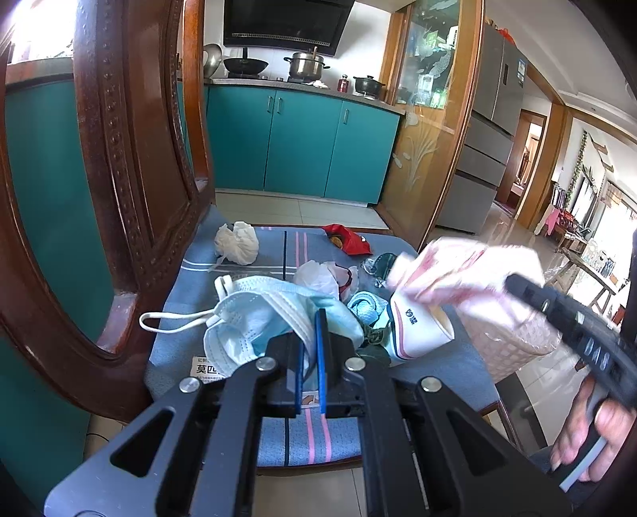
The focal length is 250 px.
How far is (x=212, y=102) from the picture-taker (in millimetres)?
1199

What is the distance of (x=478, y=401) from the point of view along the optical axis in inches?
7.98

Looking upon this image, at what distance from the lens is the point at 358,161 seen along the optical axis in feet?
5.133

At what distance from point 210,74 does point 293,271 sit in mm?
1624

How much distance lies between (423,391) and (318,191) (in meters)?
1.686

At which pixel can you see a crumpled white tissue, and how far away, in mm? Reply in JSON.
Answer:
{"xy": [239, 243], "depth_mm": 348}

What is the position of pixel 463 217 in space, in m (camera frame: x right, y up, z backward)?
(1.285, 0.325, -1.721)

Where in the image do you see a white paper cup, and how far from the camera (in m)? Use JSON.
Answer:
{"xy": [418, 334], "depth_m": 0.215}

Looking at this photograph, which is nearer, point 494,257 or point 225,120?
point 494,257

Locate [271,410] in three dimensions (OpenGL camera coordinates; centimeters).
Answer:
(-1.1, -4.5, -6.1)

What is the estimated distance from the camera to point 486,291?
134 millimetres

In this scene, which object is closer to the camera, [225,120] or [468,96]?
[468,96]

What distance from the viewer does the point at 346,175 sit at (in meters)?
1.621

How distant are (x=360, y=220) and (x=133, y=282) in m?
1.547

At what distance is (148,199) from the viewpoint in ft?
0.621

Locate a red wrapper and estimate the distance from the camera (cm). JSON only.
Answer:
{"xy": [350, 239], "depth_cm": 40.3}

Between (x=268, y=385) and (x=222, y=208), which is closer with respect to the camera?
(x=268, y=385)

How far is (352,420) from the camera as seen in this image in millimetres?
193

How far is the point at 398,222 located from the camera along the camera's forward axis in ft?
4.915

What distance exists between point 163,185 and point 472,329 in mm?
458
